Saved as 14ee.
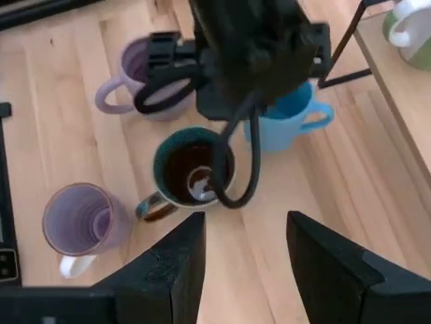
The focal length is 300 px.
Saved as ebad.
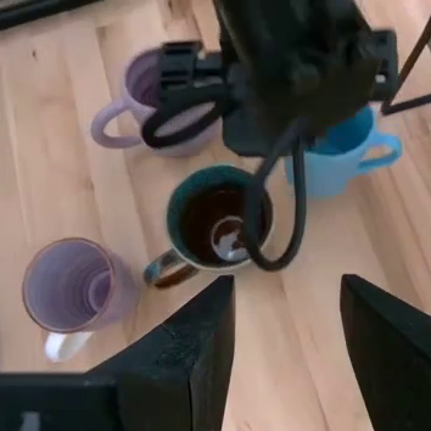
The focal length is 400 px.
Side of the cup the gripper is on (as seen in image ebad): right
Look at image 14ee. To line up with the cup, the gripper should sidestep left.
